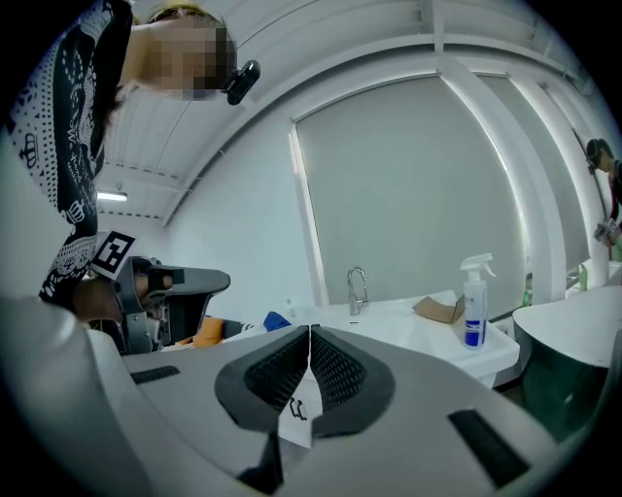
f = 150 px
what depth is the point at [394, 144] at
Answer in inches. 31.5
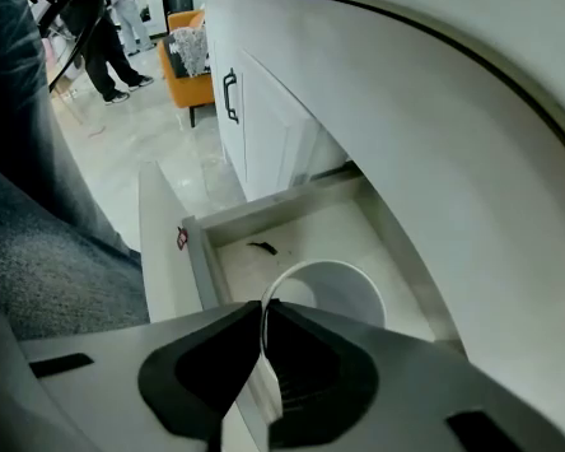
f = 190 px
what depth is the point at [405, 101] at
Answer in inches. 3.0
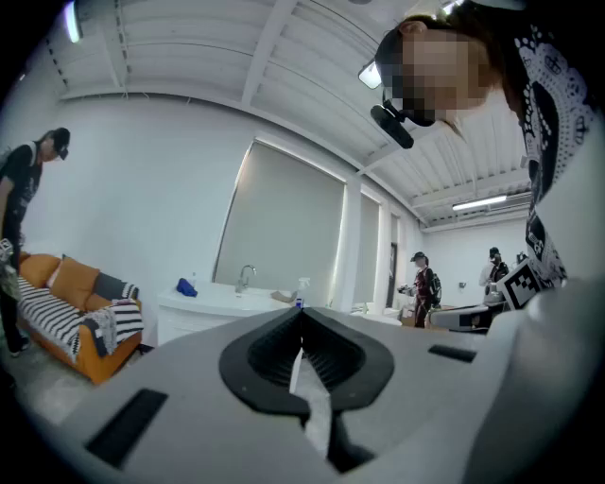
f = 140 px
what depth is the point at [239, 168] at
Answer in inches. 51.8
